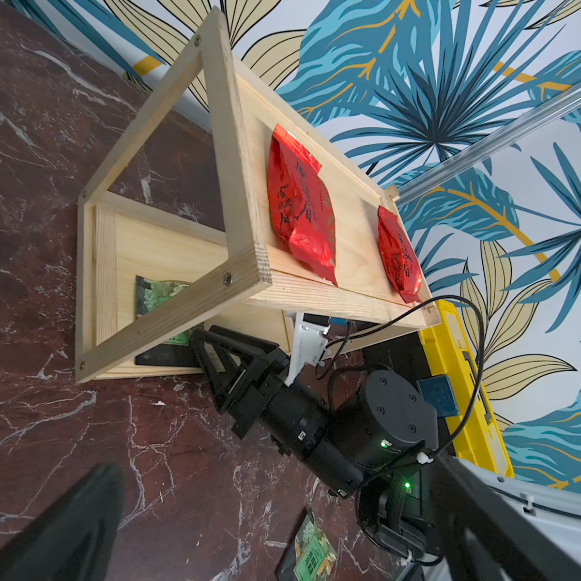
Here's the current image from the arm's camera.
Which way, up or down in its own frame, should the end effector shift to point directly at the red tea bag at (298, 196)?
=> up
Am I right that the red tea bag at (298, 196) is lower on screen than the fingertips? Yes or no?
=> no
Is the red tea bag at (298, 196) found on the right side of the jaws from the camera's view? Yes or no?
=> yes
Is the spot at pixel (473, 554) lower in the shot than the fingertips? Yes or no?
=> yes
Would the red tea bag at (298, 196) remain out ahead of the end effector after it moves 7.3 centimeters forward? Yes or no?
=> yes
